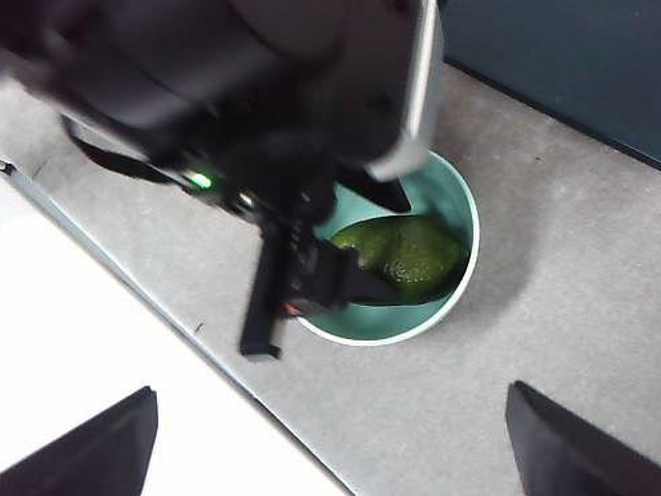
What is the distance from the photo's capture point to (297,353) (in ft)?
1.28

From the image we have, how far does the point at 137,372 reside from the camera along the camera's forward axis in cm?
42.6

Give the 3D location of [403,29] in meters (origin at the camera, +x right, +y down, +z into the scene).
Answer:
(0.021, -0.062, 0.172)

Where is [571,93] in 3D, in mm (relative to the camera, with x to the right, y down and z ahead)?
(149, -96, 374)

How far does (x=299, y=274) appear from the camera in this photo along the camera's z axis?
0.733 feet

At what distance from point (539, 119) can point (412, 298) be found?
0.480ft

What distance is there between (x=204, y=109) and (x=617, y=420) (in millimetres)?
272

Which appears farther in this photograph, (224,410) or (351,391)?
(224,410)

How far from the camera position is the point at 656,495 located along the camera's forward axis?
7.8 centimetres

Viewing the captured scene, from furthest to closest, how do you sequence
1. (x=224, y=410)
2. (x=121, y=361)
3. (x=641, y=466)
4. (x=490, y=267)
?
(x=121, y=361) → (x=224, y=410) → (x=490, y=267) → (x=641, y=466)

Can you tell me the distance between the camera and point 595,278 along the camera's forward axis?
1.116 ft

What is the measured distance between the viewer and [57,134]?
52.7 cm

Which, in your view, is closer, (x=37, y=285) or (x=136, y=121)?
(x=136, y=121)

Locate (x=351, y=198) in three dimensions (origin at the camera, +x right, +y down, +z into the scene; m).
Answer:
(0.014, -0.032, 0.388)

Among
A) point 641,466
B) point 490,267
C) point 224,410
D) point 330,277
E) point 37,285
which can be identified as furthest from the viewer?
point 37,285

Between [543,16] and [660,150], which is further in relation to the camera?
[543,16]

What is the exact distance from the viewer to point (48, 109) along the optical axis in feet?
1.77

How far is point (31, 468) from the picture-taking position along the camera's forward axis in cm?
8.8

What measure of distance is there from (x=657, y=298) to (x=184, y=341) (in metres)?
0.30

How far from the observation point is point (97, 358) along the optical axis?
1.446 ft

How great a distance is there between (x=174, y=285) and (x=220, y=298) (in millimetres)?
40

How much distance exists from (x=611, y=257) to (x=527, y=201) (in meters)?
0.06

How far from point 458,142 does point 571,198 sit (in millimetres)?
80
